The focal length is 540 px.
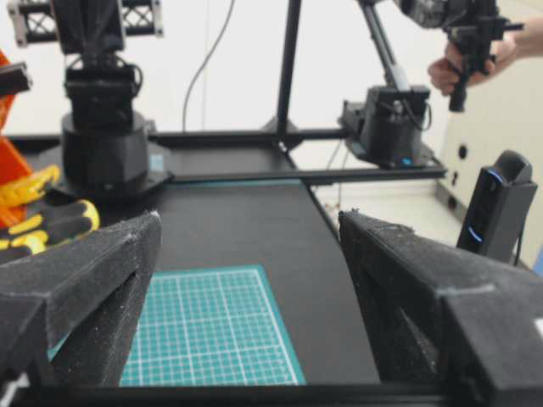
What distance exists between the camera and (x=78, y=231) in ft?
1.389

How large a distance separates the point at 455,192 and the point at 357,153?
5.918 feet

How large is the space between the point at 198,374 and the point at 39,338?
0.468 metres

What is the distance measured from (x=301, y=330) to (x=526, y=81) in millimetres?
1888

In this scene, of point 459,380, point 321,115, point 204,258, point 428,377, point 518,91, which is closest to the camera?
point 459,380

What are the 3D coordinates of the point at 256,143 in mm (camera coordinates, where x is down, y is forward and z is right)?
(-109, 1040, -9)

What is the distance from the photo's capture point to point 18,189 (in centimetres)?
48.4

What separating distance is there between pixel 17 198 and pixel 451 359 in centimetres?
46.3

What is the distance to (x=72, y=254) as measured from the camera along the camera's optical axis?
0.117 meters

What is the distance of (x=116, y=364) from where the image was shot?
0.422 ft

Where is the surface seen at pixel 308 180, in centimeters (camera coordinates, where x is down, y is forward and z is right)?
(-3.4, 92.4, 8.1)

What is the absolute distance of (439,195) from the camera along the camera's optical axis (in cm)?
267.5

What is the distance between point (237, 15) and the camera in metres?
2.147

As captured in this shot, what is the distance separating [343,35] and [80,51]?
1755mm

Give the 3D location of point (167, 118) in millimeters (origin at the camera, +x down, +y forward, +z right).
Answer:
(-343, 2260, -392)

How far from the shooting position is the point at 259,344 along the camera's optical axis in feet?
1.885

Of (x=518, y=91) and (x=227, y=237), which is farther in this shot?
(x=518, y=91)

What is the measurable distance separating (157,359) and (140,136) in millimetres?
390

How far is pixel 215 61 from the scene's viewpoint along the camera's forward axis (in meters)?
2.222

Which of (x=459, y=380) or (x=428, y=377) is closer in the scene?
(x=459, y=380)

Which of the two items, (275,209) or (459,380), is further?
(275,209)

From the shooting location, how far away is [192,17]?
2067 millimetres

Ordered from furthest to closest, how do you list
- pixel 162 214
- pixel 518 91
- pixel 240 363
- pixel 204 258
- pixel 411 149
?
pixel 518 91 > pixel 411 149 > pixel 162 214 > pixel 204 258 > pixel 240 363
